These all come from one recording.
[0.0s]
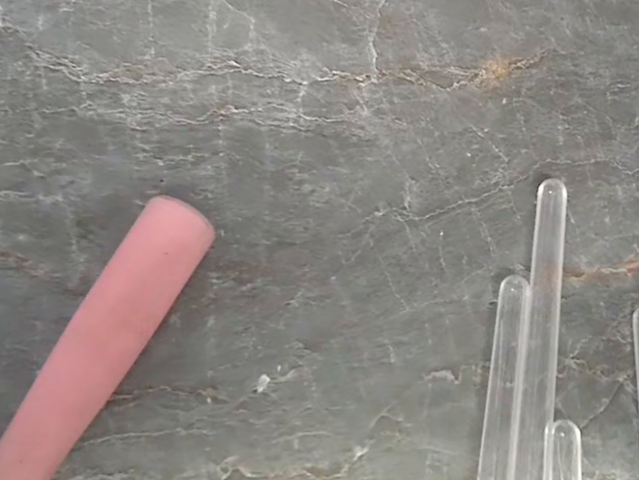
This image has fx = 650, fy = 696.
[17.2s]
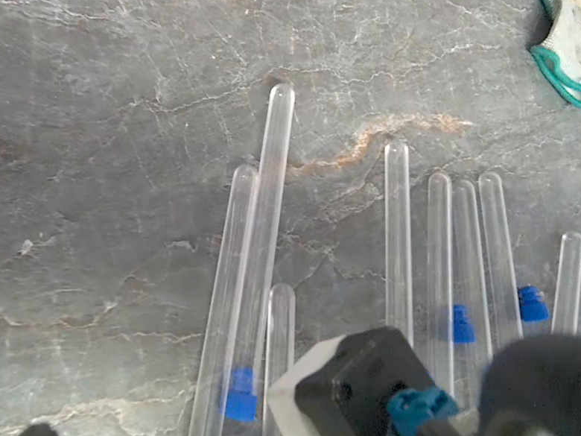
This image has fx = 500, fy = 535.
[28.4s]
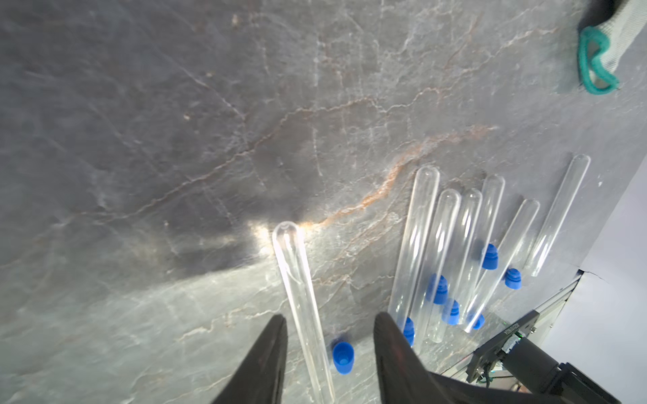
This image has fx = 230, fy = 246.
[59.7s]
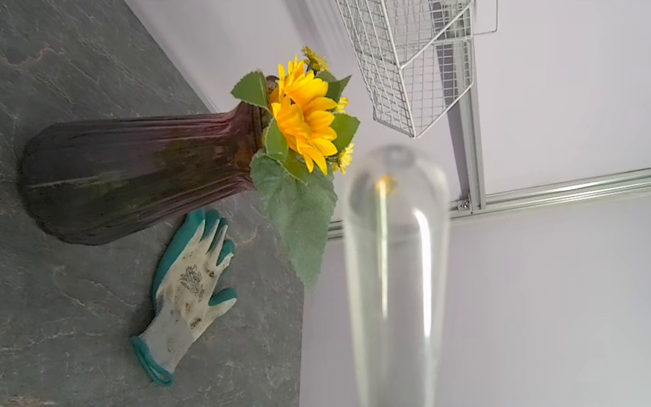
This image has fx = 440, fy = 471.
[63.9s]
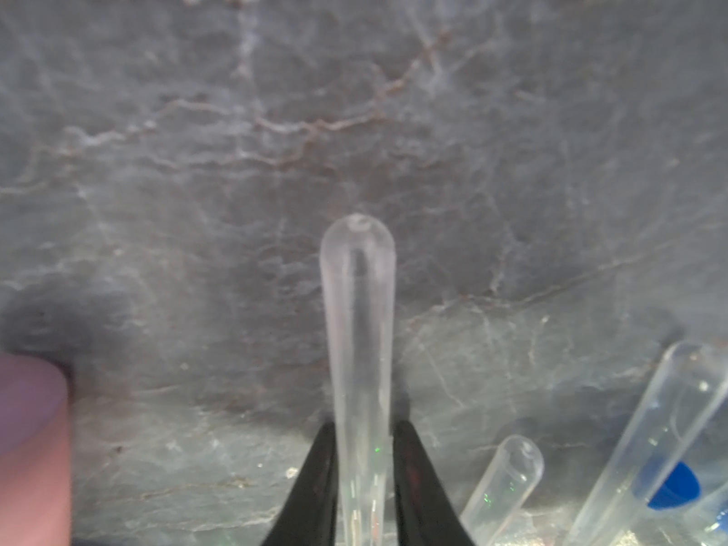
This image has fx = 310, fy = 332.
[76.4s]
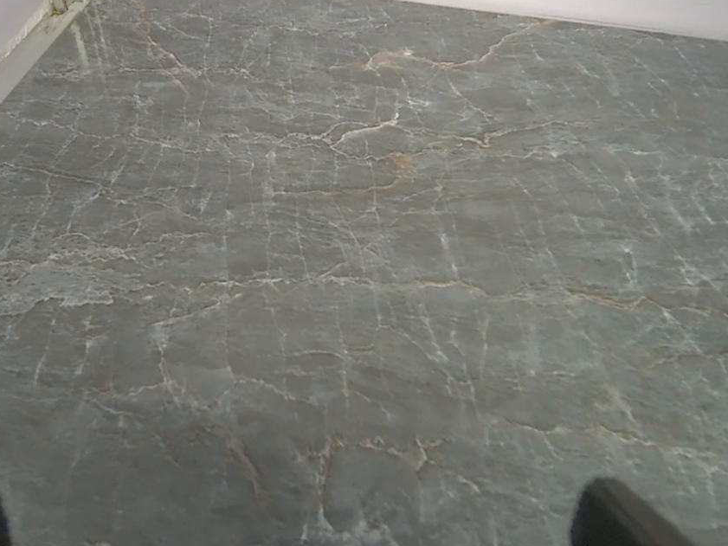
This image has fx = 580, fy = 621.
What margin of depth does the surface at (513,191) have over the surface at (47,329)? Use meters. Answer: 0.07
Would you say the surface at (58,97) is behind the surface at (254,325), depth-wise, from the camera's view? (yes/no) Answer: yes
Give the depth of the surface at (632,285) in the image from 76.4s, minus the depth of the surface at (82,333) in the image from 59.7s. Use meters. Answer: -0.15
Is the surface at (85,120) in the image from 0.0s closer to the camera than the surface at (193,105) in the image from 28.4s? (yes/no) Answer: no
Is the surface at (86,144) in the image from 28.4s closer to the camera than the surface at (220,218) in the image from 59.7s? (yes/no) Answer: yes
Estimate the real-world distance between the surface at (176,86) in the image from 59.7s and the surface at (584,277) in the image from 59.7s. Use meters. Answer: 0.77
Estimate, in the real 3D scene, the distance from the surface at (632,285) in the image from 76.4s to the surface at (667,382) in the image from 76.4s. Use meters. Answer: 0.04
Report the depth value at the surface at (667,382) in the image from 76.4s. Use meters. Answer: 0.24
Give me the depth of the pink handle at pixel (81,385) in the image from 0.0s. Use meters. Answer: 0.23
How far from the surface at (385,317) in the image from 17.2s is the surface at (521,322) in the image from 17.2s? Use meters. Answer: 0.12
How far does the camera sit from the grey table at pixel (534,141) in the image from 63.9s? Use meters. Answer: 0.05
